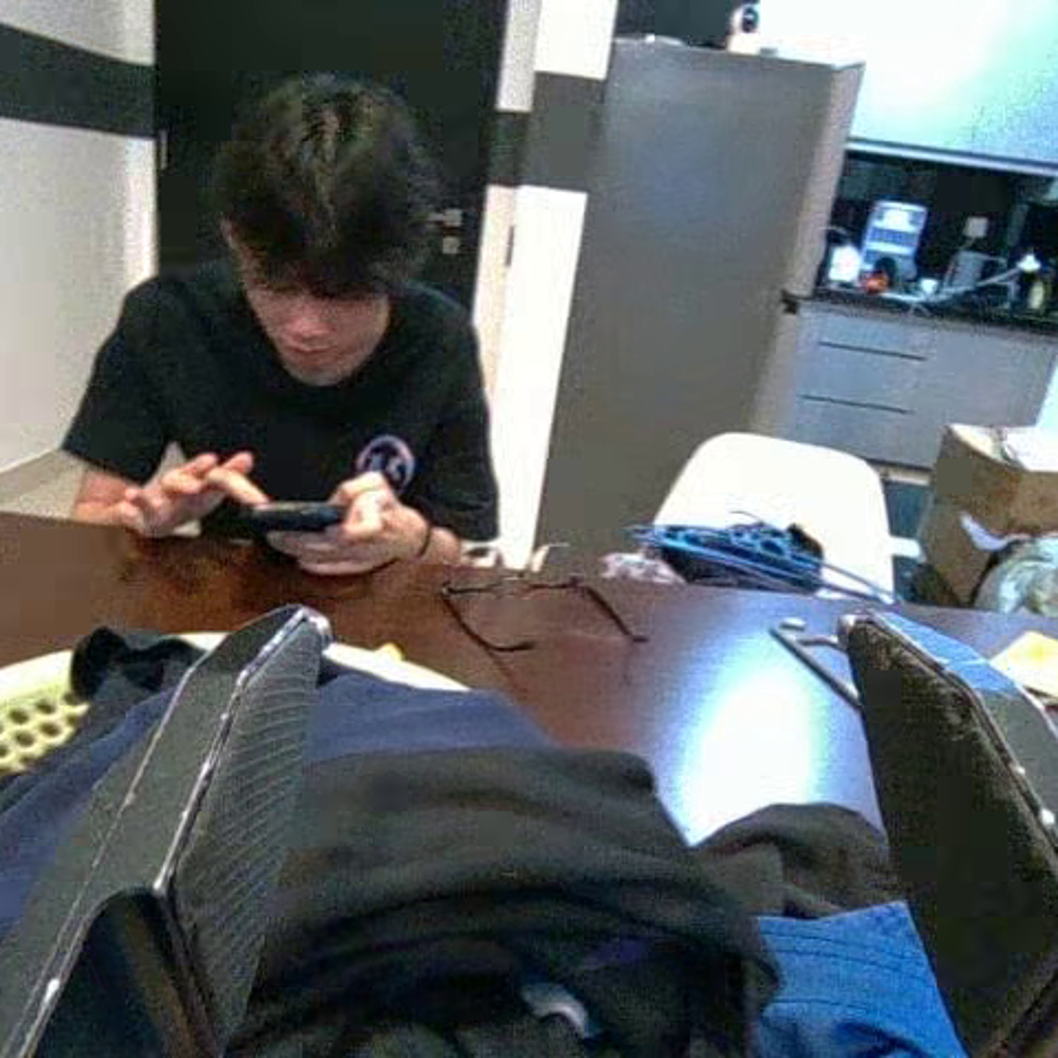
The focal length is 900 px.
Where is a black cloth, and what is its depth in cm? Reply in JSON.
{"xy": [188, 373], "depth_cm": 87.3}
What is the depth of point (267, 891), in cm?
8.8
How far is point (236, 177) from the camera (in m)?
0.721
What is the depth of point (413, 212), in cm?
75.2
